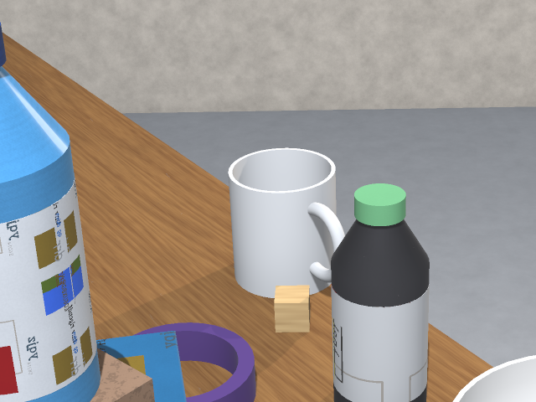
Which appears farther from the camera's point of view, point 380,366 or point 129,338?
point 380,366

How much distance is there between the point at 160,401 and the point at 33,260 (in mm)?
163

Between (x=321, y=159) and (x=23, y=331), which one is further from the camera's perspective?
(x=321, y=159)

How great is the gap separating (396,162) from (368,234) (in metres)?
2.667

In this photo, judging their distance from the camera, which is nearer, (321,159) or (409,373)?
(409,373)

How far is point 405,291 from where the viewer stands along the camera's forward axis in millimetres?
657

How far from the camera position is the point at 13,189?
1.270 ft

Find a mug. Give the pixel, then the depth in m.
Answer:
(283, 219), 0.809 m

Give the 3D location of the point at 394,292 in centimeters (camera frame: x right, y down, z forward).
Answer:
(7.3, 5.3, 65.5)

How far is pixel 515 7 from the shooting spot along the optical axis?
3503mm

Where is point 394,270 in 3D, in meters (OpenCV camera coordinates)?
(0.073, 0.040, 0.653)

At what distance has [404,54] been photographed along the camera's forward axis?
3.593 m

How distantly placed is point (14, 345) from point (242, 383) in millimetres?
308

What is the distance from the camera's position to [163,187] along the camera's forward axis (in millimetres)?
1020

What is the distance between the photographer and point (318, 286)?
0.843 metres

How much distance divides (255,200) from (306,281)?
0.075 meters

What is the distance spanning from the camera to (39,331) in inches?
16.27

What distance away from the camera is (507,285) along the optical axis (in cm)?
265.7
